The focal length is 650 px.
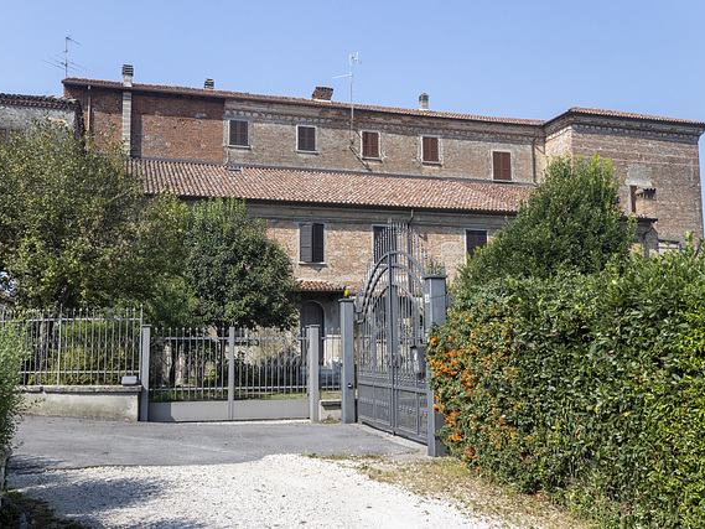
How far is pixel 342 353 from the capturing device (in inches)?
518

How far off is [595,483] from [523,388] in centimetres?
122

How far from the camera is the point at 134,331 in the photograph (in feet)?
43.2

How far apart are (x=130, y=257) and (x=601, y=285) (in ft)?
38.1

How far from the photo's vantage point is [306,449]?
9.97m

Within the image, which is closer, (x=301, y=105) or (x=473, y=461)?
(x=473, y=461)

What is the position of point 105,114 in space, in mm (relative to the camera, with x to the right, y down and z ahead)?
(-10365, -6303, 27210)

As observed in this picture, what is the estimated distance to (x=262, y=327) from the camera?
20004 mm

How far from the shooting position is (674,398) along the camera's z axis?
4.45 meters

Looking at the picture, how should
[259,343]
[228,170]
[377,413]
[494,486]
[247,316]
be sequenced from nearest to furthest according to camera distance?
[494,486] → [377,413] → [259,343] → [247,316] → [228,170]

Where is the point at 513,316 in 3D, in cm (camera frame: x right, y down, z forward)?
(165, 53, 670)

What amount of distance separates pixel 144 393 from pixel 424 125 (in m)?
22.3

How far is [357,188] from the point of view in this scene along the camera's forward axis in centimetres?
2765

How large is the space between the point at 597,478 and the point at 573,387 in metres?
0.76

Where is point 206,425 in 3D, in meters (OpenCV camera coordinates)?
(-2.89, 3.18, 12.81)

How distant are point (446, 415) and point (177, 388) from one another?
23.8 feet

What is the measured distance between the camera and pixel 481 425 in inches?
283

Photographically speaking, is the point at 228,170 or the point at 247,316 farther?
the point at 228,170

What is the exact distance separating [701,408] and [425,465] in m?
4.53

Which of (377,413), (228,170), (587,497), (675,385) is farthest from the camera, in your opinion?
(228,170)

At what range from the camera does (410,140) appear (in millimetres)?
31644

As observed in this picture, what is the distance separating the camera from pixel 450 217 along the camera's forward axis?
2696 cm

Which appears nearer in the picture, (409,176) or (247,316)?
(247,316)
